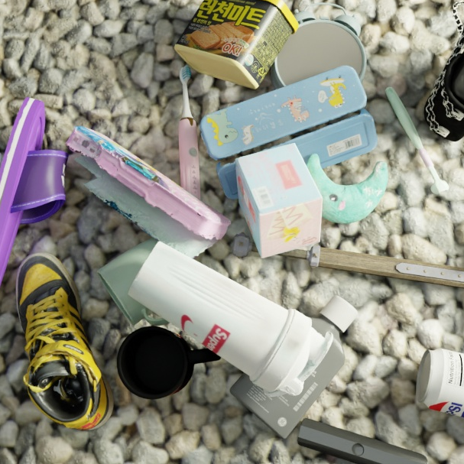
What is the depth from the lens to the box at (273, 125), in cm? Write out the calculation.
Opposite edges: (209, 156), (367, 99)
Actual span across the view ~ 21.2 cm
Span in the image = sqrt((367 - 209)**2 + (156 - 99)**2) = 168 px
Focal length ~ 700 px
Depth = focal length * actual span / span in the image = 700 * 21.2 / 168 = 88.3 cm
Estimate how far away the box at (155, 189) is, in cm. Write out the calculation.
Opposite edges: (67, 141), (213, 244)
Actual span across the view ~ 22.6 cm
Span in the image = sqrt((213 - 67)**2 + (244 - 141)**2) = 179 px
Depth = focal length * actual span / span in the image = 700 * 22.6 / 179 = 88.4 cm
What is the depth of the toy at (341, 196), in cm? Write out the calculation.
Opposite edges: (307, 166), (387, 166)
Actual span across the view ~ 10.2 cm
Span in the image = 387 - 307 = 80 px
Depth = focal length * actual span / span in the image = 700 * 10.2 / 80 = 89.2 cm
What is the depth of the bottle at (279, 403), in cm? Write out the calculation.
Opposite edges: (352, 305), (256, 415)
Actual span across the view ~ 17.5 cm
Span in the image = sqrt((352 - 256)**2 + (415 - 305)**2) = 146 px
Depth = focal length * actual span / span in the image = 700 * 17.5 / 146 = 83.9 cm
